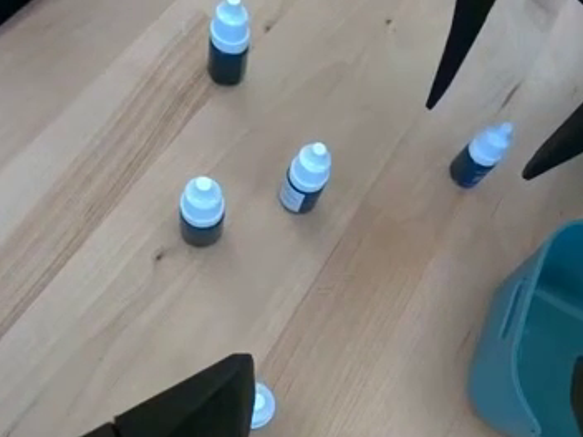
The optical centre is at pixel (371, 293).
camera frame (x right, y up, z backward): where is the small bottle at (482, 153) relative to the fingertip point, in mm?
(49, 89, -170)
